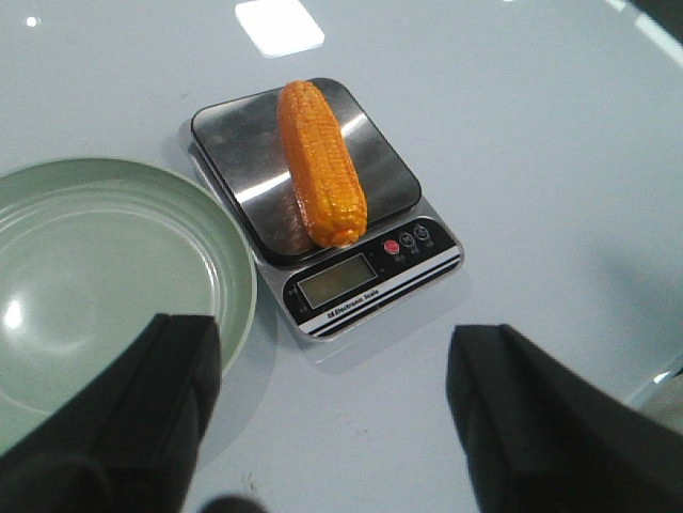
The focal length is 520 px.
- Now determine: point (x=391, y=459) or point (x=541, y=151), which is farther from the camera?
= point (x=541, y=151)
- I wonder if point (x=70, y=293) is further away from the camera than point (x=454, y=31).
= no
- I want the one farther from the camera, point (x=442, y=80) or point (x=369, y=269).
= point (x=442, y=80)
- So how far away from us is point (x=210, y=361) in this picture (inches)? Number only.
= 4.1
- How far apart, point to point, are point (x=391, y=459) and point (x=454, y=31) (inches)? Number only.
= 18.2
